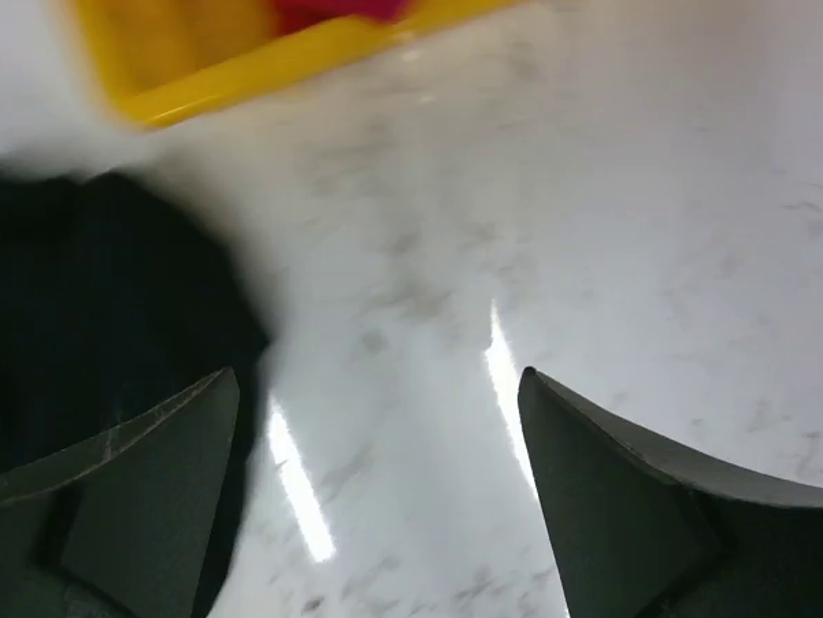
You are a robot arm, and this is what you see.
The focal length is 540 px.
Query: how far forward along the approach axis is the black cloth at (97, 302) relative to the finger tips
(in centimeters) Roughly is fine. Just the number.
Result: 9
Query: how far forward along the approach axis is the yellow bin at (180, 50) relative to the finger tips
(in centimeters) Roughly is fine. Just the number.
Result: 16
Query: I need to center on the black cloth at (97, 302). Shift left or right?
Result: left
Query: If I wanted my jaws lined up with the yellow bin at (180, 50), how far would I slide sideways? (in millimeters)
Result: left by 85
